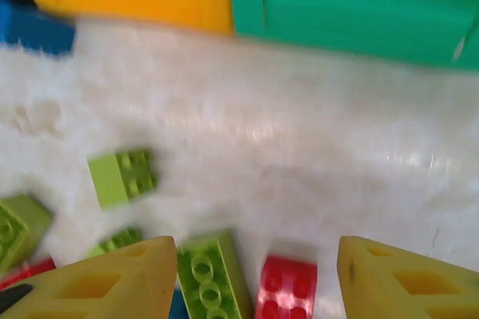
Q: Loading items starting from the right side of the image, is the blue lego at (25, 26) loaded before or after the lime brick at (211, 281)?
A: after
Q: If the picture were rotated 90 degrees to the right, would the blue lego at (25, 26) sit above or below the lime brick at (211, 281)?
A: above
